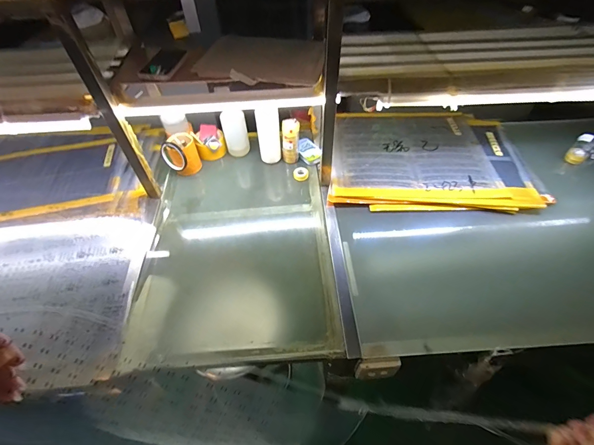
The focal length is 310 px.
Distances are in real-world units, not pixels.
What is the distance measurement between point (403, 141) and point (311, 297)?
0.636m

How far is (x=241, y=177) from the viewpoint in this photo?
103.8cm

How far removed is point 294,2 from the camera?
211.1cm

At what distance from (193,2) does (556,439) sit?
6.372ft

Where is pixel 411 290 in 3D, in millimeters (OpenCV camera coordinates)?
(299, 177, 810)

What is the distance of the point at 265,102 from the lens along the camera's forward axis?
3.001 feet

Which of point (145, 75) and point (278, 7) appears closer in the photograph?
point (145, 75)

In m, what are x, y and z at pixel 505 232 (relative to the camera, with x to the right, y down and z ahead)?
(0.664, 0.032, 0.990)

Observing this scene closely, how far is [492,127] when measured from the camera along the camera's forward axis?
108.8cm

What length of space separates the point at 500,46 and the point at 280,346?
940 millimetres

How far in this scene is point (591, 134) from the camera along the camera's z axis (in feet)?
3.046

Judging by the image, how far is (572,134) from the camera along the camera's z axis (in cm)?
106.0

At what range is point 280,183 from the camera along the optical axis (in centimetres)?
110.1

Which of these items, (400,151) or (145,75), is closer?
(145,75)

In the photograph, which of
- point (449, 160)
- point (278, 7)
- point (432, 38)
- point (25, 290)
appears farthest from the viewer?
point (278, 7)

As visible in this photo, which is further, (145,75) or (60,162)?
(60,162)

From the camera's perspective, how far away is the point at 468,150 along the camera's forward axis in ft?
3.335

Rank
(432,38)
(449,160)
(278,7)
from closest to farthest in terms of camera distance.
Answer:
1. (432,38)
2. (449,160)
3. (278,7)

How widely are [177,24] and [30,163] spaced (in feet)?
3.681

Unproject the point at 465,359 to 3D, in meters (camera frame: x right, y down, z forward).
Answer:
(0.371, 0.303, 0.684)

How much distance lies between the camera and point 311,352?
649 millimetres

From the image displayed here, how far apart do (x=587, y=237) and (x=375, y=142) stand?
65.0 centimetres

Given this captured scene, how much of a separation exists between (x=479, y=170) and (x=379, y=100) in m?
0.437
